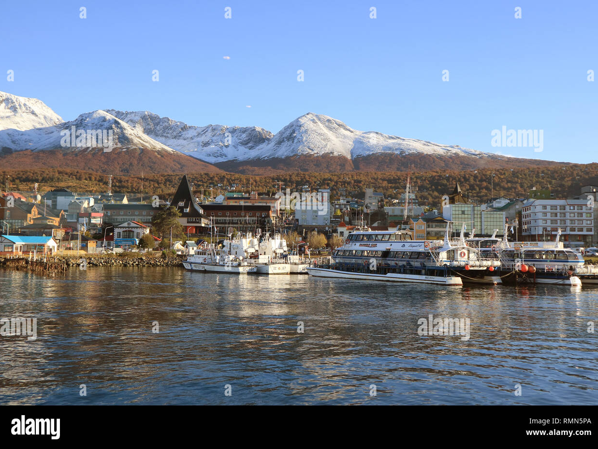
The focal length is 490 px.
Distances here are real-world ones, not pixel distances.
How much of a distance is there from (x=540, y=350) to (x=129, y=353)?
18698 millimetres

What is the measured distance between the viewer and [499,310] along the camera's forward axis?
36.1 m

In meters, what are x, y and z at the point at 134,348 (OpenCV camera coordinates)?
(-7.59, 5.71, 22.80)

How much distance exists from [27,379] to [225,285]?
131 feet

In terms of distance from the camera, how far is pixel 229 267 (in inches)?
3063

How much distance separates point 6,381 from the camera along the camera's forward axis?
17.4 m

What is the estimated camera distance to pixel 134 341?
2449 centimetres

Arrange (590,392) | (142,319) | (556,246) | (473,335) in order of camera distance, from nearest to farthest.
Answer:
(590,392), (473,335), (142,319), (556,246)

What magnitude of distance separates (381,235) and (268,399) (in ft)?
183

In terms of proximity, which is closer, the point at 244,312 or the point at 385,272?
the point at 244,312

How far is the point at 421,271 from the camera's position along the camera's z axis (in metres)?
60.5

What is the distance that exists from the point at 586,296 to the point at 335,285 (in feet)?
83.8

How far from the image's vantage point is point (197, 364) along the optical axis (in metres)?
19.9

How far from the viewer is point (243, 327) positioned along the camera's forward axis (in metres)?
28.8

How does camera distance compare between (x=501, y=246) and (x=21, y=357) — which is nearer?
(x=21, y=357)

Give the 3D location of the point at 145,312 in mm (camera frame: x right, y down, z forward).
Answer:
(-10689, 6106, 34422)

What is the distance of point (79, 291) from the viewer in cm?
4819

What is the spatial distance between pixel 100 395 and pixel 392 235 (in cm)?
5560

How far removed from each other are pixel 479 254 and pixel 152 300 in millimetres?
41184

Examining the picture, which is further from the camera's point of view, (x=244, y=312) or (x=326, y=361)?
(x=244, y=312)

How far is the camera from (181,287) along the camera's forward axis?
178 ft

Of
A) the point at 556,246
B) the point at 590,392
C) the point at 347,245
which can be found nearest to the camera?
the point at 590,392

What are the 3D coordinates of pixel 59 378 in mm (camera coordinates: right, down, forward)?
(-8615, 5528, 17835)
